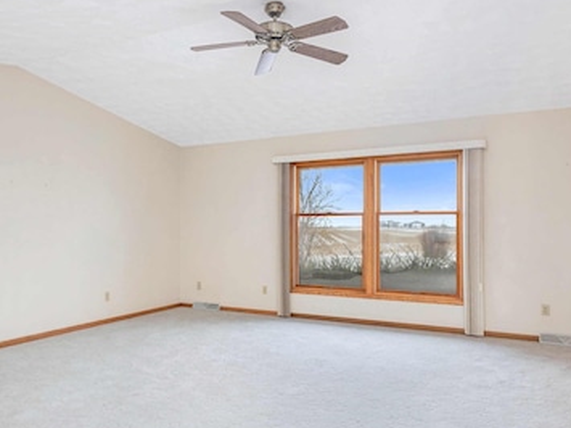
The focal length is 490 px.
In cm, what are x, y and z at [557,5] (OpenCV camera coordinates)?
(192, -147, 354)

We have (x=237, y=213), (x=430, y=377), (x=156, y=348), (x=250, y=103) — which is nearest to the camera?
(x=430, y=377)

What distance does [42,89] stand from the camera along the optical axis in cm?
529

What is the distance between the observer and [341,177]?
6421 millimetres

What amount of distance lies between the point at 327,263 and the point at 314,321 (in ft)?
2.65

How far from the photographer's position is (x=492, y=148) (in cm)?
530

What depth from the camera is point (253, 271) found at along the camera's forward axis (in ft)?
21.8

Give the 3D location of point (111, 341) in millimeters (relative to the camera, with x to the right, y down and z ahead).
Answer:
(-1834, 1350, 5014)

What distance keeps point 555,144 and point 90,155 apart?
17.0ft

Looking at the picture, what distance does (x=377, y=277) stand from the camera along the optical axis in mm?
5936

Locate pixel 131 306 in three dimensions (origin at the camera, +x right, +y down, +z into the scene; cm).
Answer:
(-205, 123, 632)

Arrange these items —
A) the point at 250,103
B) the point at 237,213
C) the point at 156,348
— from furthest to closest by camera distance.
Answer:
1. the point at 237,213
2. the point at 250,103
3. the point at 156,348

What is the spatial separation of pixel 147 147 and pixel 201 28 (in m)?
2.92

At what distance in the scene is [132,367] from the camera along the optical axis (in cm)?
412

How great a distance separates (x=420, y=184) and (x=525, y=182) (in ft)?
3.82

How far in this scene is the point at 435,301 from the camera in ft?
18.2

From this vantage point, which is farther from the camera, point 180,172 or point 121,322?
point 180,172

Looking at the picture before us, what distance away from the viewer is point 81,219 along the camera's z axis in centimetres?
570

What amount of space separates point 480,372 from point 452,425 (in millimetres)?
1201

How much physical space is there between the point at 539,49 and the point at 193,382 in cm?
389

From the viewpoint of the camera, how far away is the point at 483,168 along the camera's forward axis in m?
5.30

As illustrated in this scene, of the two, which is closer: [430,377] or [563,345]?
[430,377]

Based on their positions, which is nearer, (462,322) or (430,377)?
(430,377)
